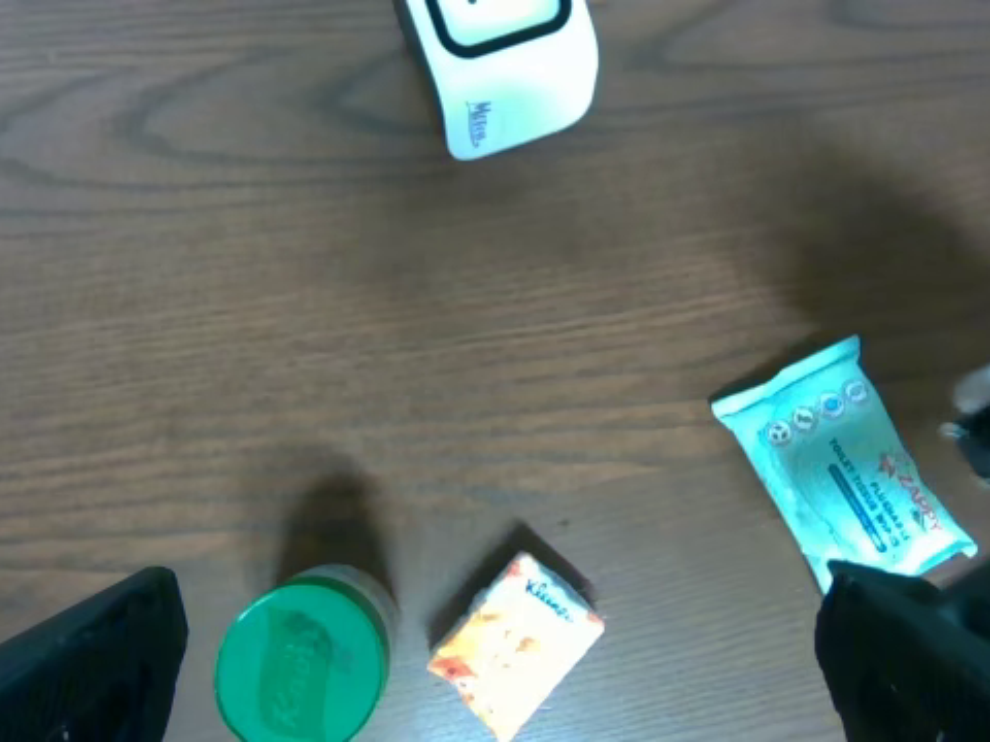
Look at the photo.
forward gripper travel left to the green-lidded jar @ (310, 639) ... 12 centimetres
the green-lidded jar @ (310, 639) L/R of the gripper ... left
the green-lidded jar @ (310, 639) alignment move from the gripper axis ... 7 centimetres to the left / 14 centimetres down
